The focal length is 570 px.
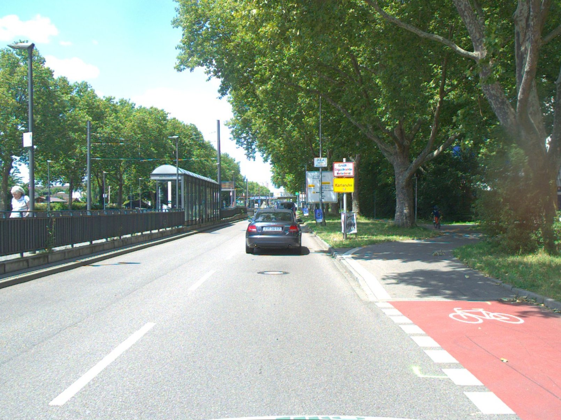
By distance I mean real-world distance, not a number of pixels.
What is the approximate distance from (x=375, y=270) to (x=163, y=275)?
4832mm

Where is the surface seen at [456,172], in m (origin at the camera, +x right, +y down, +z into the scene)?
(16.99, -3.47, 54.38)

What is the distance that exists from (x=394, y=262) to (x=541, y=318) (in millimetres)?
6722

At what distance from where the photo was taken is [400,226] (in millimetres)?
32218

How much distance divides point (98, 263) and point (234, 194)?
158ft

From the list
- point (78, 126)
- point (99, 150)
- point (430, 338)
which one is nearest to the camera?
point (430, 338)

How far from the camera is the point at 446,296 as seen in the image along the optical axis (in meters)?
10.1

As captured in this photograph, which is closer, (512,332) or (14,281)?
(512,332)

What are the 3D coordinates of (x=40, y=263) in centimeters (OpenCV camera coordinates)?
(-532, 113, 1268)

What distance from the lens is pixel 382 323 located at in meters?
7.54

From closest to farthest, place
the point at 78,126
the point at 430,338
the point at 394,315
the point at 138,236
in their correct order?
the point at 430,338
the point at 394,315
the point at 138,236
the point at 78,126

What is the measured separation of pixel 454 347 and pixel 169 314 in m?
3.97

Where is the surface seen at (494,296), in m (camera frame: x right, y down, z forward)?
(3.82, 1.48, 10.06)

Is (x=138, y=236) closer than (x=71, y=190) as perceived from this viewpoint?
Yes

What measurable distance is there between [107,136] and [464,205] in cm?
4673

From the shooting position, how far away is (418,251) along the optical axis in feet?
58.1

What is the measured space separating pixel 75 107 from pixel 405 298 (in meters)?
63.6

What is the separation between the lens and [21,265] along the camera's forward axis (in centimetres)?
1174

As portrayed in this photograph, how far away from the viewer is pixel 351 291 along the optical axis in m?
10.7

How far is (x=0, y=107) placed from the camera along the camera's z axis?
55.9 metres

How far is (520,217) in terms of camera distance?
14.2 metres

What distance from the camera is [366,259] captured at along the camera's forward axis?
1534cm

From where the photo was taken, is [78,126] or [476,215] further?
[78,126]
